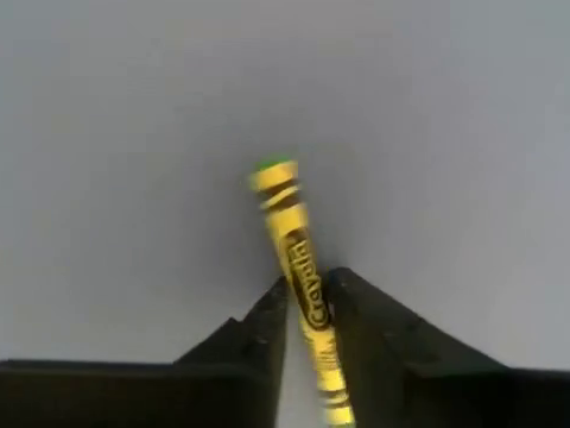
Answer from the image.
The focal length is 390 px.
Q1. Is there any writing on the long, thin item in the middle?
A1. Yes, there is dark lettering printed on it.

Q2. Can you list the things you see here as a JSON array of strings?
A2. ["crayon", "gripper fingers", "plain surface"]

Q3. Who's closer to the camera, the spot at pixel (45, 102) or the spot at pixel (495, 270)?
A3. the spot at pixel (45, 102)

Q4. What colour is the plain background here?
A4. Grey

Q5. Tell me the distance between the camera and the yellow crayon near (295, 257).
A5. 9.0 cm

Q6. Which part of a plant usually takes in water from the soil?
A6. The roots

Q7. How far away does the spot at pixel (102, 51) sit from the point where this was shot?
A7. 8.1 cm

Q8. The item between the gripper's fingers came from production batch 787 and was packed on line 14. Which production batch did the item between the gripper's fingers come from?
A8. It came from production batch 787.

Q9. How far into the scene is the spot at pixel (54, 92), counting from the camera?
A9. 8.2 cm

